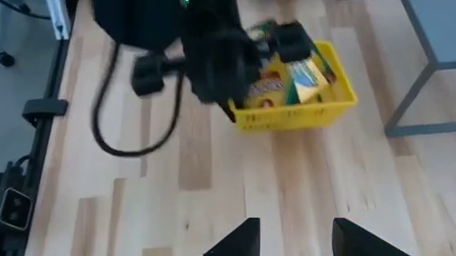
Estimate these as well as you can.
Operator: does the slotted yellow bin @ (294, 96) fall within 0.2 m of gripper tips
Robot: nope
